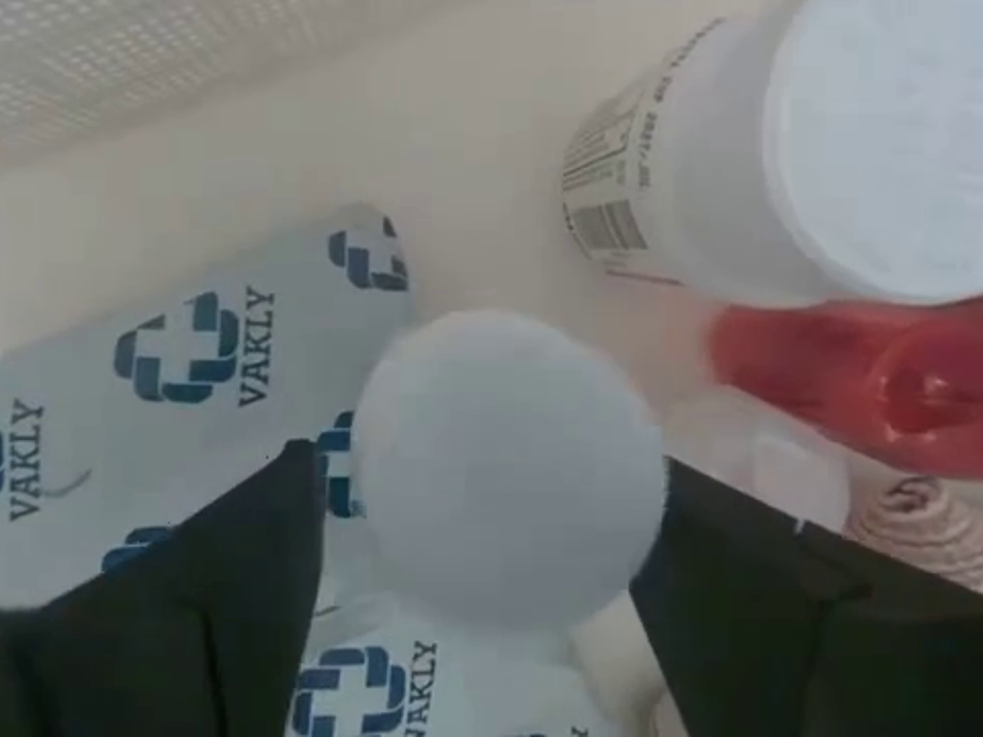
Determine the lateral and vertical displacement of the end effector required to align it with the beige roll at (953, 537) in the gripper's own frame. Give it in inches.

Move the gripper 4.6 in to the right and 1.3 in down.

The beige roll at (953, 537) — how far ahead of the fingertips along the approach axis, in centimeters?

About 3.3 cm along the axis.

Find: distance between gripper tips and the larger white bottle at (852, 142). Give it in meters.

roughly 0.070 m

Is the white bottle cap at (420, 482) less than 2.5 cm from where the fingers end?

Nope

